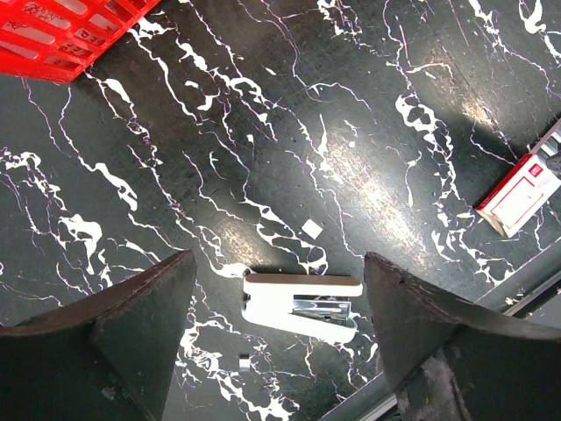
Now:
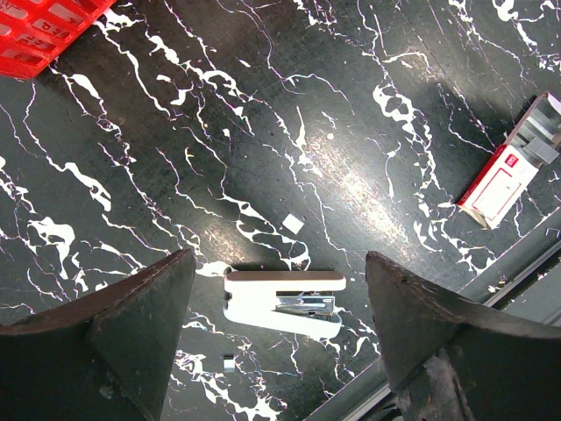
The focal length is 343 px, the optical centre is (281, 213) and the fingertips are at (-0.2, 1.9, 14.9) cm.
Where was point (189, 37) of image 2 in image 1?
[218, 45]
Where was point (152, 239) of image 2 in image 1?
[175, 238]
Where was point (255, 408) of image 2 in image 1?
[268, 407]
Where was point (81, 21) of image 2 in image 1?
[117, 29]
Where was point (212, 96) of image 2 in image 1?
[238, 102]
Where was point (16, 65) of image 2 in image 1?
[55, 70]
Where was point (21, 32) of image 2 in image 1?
[63, 40]
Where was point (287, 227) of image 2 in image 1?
[306, 232]
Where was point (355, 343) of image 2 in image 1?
[369, 348]
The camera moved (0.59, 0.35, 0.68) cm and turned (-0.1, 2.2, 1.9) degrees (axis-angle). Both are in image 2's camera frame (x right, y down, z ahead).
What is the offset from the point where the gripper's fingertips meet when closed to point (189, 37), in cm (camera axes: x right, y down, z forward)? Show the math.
Match in image 1: (218, 45)
Lens distortion: small, but there's too little parallax to triangulate reliably
Depth by eye: about 28.2 cm
Right of the camera: about -7.6 cm
Down from the camera: about -14.7 cm
Offset = (right, down, depth) - fingertips = (-7.6, -14.7, 28.2) - (-0.2, 1.9, 14.9) = (-7.4, -16.6, 13.3) cm
Between the fingers? no
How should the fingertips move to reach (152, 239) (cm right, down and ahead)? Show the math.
Match in image 1: (175, 238)
Lens distortion: small
Without the rotation = (175, 238) rotated by (0.1, -2.2, -1.9) degrees = (161, 241)
Shift in x = 161 - 152 = 9 px, too small to triangulate
Depth by eye: about 30.3 cm
Right of the camera = (x - centre x) * depth / focal length = (152 - 281) * 30.3 / 343 = -11.4 cm
Down from the camera = (y - centre y) * depth / focal length = (239 - 213) * 30.3 / 343 = 2.3 cm
Offset = (right, down, depth) - fingertips = (-11.4, 2.3, 30.3) - (-0.2, 1.9, 14.9) = (-11.2, 0.4, 15.4) cm
Between the fingers? no
